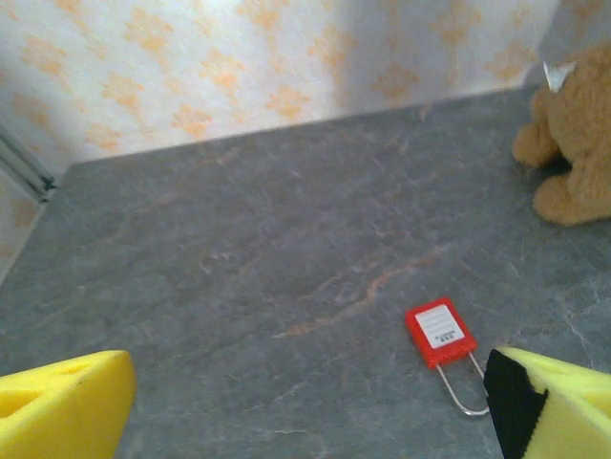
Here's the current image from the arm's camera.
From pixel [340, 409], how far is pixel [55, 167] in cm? 58.2
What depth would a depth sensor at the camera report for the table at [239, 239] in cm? 42.3
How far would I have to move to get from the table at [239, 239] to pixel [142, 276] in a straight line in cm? 11.6
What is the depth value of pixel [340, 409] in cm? 29.2
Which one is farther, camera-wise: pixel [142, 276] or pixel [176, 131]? pixel [176, 131]
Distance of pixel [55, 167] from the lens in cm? 60.3
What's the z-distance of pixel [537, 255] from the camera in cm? 33.7
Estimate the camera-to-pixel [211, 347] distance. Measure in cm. 34.8
